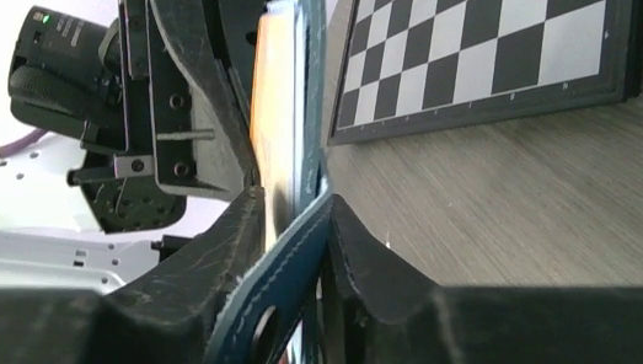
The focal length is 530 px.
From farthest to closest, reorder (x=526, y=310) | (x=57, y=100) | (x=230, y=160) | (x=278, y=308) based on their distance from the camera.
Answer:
(x=57, y=100)
(x=230, y=160)
(x=278, y=308)
(x=526, y=310)

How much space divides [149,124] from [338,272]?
18.4cm

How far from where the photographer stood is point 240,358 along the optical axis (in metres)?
0.08

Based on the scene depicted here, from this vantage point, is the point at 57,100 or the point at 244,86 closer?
the point at 244,86

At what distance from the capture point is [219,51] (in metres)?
0.21

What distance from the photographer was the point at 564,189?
27.2cm

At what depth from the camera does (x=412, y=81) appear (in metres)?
0.39

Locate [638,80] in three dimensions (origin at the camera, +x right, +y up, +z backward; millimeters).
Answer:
(143, 46, -240)

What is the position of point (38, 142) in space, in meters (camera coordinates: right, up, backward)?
(-0.195, 0.027, -0.357)

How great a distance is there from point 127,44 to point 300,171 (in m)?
0.14

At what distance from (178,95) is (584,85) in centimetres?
18.4

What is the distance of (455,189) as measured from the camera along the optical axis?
0.35 metres

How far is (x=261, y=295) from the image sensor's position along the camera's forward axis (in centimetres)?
8.6

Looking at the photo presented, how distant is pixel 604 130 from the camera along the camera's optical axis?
256 millimetres

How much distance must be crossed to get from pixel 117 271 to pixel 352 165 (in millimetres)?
230

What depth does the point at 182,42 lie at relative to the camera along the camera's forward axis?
20.9 cm

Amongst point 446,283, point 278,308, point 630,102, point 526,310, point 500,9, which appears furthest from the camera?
point 446,283

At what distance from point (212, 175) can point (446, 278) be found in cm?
19.4

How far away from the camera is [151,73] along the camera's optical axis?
0.733 feet

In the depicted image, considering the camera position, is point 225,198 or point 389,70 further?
point 389,70

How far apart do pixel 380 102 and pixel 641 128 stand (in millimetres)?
215

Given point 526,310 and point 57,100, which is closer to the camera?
point 526,310

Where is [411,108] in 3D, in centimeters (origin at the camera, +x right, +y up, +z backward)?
(6.4, 5.3, -38.4)
